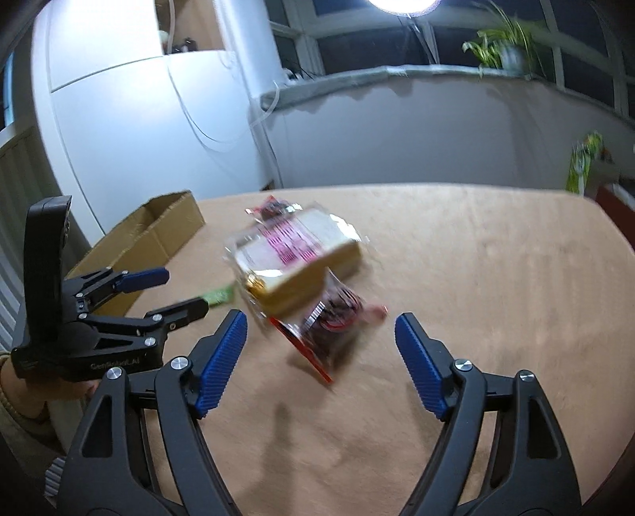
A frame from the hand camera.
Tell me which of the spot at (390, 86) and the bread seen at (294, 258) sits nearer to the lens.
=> The bread seen at (294, 258).
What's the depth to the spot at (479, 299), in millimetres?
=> 160 millimetres.
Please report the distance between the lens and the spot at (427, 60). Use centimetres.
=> 96.3 centimetres.
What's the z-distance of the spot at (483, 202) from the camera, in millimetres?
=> 259 millimetres.
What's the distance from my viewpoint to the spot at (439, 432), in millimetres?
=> 97 millimetres.
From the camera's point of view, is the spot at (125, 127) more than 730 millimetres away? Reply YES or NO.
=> NO.
